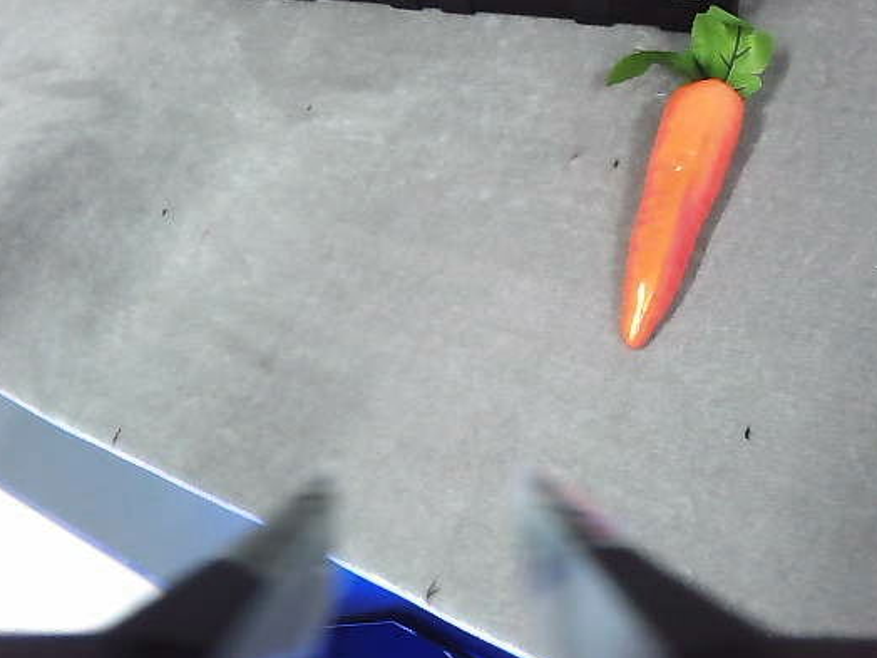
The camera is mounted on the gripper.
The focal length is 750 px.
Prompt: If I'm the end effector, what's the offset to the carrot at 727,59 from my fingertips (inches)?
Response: The fingertips will meet the carrot at 727,59 after a gripper-frame move of 6.0 in to the right, 2.6 in up and 11.8 in forward.

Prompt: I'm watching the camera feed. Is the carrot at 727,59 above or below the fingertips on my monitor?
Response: The carrot at 727,59 appears above the fingertips in the image.

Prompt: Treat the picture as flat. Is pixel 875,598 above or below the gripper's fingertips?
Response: Pixel 875,598 appears below the gripper's fingertips in the picture.

